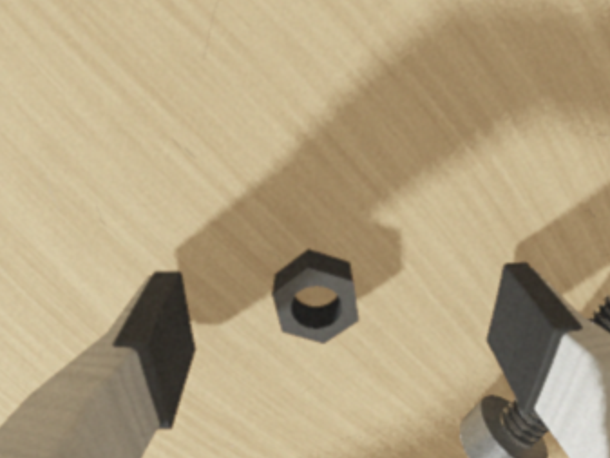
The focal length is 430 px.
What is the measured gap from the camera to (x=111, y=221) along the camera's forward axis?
0.340 ft

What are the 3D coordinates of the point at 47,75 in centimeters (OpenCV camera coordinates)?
(-6.2, -3.8, 8.8)

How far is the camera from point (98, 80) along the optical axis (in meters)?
0.089

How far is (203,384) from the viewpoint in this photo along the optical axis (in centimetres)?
12.6

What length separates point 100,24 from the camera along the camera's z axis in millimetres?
84

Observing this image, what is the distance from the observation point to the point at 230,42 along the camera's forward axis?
0.086 metres

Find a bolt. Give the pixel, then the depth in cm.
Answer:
(516,433), 10.7 cm

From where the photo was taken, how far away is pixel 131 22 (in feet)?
0.275

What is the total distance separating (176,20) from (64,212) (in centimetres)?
5.7

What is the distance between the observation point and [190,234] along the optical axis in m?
0.105

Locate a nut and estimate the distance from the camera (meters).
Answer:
[308,315], 0.108 meters

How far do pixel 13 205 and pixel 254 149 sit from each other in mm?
71

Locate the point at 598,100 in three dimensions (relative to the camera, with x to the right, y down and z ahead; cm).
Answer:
(7.4, -3.2, 8.9)

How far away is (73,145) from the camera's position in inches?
3.76
